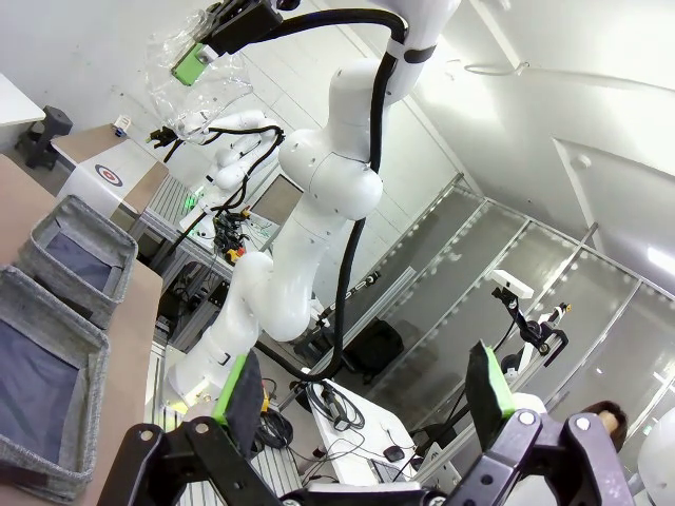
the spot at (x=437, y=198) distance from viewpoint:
4.15 m
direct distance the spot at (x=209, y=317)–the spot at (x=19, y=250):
1.53 m
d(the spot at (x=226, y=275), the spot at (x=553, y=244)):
2.51 m
